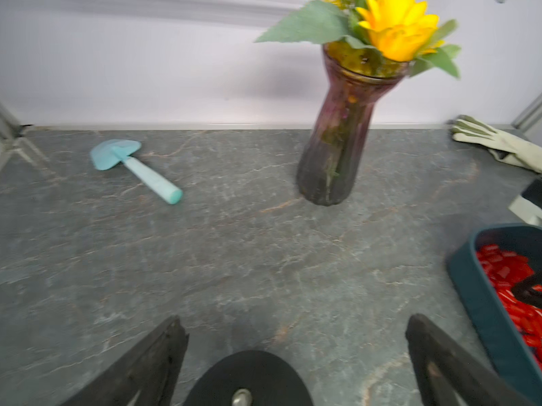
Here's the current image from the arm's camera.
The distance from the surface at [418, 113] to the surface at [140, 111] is 620mm.
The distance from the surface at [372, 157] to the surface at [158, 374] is 474mm.
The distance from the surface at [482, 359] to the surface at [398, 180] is 281mm.
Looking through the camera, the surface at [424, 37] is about 170mm away.
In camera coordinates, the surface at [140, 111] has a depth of 473mm.
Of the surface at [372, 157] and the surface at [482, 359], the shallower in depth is the surface at [482, 359].
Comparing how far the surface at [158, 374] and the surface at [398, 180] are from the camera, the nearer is the surface at [158, 374].
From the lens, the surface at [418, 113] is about 527mm away.
